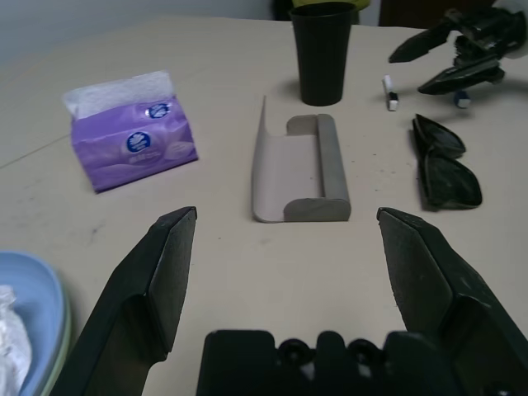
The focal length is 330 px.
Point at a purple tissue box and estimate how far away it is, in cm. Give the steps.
Position in the image: (127, 143)
Endpoints: (78, 158), (188, 124)
Span in the image = sqrt((188 - 78)^2 + (158 - 124)^2) = 115 px
Physical span: about 11.2 cm
Distance = focal length * physical span / span in the image = 330 * 11.2 / 115 = 32.1 cm
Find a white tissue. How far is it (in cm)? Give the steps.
Position in the image: (85, 102)
Endpoints: (66, 106), (171, 82)
Span in the image = sqrt((171 - 66)^2 + (106 - 82)^2) = 108 px
Physical span: about 10.9 cm
Distance = focal length * physical span / span in the image = 330 * 10.9 / 108 = 33.3 cm
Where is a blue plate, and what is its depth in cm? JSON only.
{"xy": [39, 304], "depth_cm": 21.7}
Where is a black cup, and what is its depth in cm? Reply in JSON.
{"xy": [322, 24], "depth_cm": 37.0}
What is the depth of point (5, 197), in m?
0.356
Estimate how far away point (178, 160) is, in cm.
36.0
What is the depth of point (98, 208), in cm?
32.4
